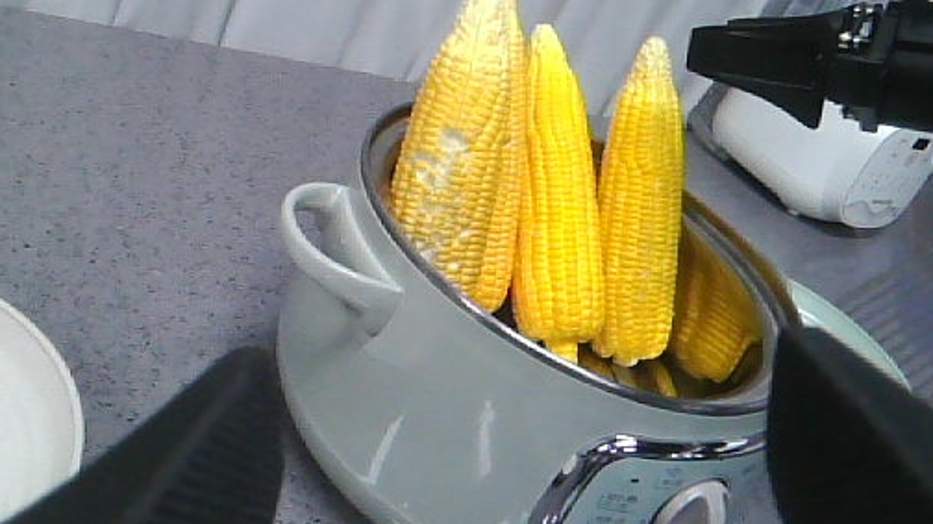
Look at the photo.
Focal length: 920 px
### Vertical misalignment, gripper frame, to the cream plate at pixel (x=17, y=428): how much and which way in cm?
Down 15.7 cm

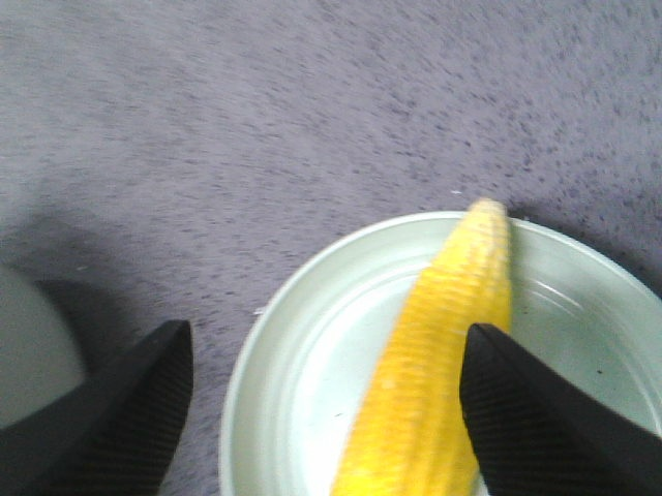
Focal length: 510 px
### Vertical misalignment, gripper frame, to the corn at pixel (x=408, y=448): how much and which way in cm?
Down 6.3 cm

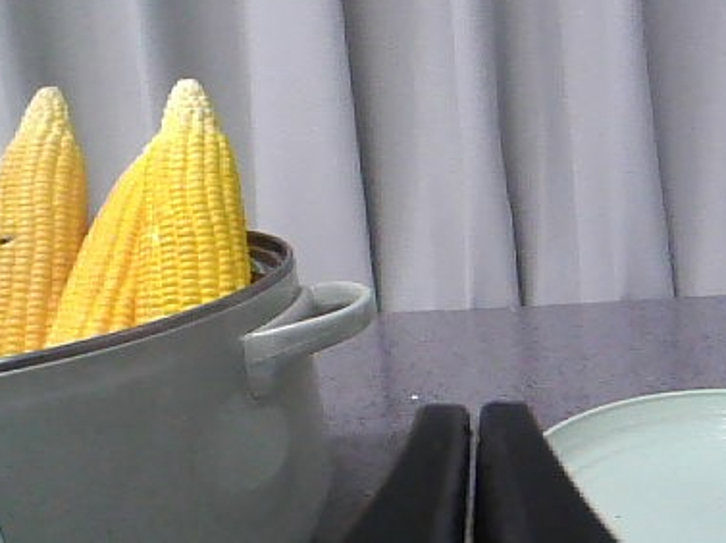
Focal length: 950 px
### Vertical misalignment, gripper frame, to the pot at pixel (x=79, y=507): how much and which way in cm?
Down 11.8 cm

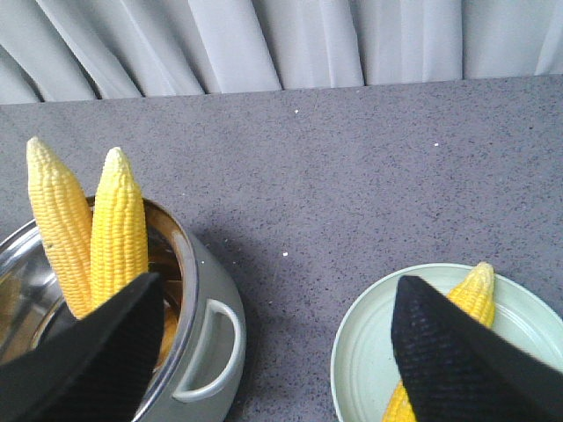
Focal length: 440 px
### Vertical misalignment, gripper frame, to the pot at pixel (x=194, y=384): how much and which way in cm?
Down 16.7 cm

